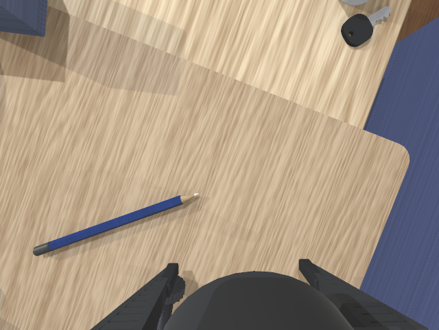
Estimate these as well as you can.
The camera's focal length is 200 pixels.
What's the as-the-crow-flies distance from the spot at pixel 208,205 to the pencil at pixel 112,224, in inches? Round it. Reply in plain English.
distance from the spot at pixel 208,205 to the pencil at pixel 112,224 is roughly 3 in
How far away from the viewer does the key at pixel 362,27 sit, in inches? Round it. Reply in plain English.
The key at pixel 362,27 lies at roughly 6 in from the camera.
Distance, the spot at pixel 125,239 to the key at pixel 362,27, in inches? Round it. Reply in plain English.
As the crow flies, the spot at pixel 125,239 to the key at pixel 362,27 is 10 in.
